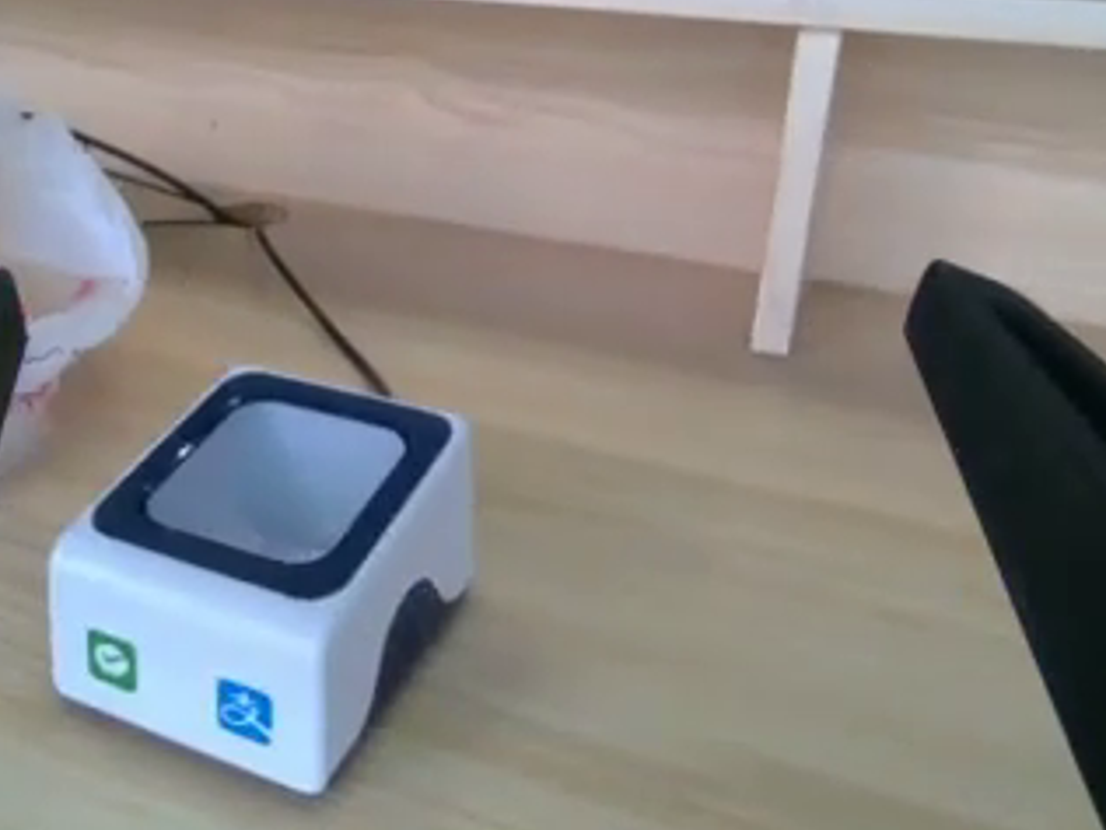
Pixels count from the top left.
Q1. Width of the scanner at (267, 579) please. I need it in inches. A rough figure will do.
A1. The scanner at (267, 579): about 4in.

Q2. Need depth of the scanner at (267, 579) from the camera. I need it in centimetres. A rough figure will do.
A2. Around 32cm.

